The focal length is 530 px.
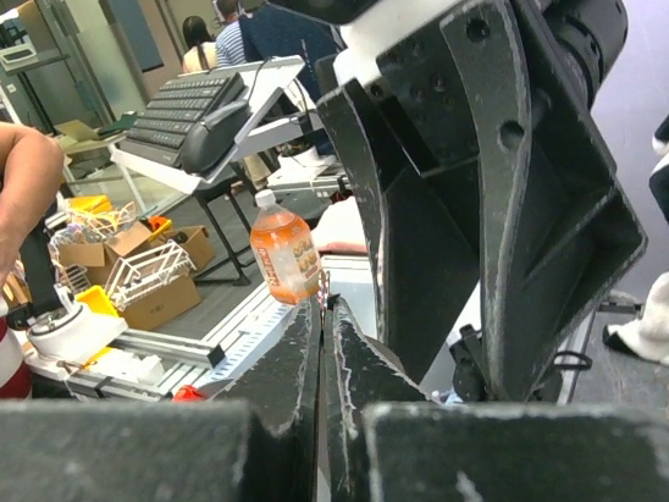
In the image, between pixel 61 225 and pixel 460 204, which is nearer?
pixel 460 204

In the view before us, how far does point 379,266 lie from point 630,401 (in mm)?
480

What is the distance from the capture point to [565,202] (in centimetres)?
18.3

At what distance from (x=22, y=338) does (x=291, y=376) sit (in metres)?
0.993

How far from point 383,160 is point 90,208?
3257 millimetres

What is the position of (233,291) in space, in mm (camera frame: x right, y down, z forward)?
(-530, 211, 2775)

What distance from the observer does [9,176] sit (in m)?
0.786

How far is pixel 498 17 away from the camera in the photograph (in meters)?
0.153

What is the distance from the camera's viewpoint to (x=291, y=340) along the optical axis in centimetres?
10.7

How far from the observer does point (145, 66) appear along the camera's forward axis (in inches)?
181.02

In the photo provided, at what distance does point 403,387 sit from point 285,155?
4.557 feet

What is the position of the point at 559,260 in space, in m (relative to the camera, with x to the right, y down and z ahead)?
(0.075, 0.003, 0.175)

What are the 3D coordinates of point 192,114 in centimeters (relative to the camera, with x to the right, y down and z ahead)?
(-18.0, -17.3, 66.4)

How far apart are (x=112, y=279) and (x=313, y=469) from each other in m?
2.774

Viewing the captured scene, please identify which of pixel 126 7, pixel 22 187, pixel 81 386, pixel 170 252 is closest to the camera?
pixel 22 187

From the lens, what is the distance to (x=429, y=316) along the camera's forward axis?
0.201m

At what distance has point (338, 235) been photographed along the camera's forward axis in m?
1.074

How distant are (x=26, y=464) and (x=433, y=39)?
0.180 meters

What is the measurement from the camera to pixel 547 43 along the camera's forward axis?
0.163m

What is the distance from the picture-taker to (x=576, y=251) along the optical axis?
0.596ft

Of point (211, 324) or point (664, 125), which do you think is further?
point (211, 324)

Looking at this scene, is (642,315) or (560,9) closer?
(560,9)

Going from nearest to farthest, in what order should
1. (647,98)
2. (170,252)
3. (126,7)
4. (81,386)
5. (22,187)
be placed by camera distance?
(647,98), (22,187), (81,386), (170,252), (126,7)
